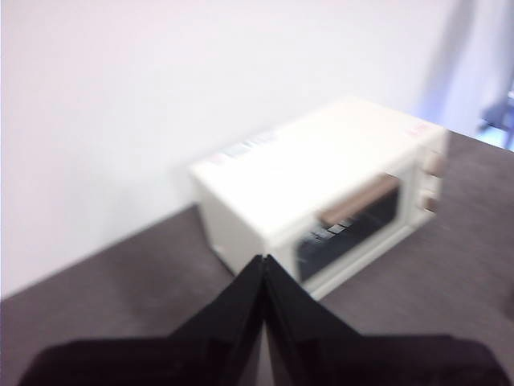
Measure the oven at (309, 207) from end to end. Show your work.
Physical size ~ 42.3 cm
Edges: (213, 249), (444, 151)
Size in the image = sqrt((444 - 213)**2 + (249 - 151)**2) = 251 px
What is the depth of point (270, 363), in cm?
52.0
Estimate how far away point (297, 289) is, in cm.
10.1
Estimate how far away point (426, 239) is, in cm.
66.8
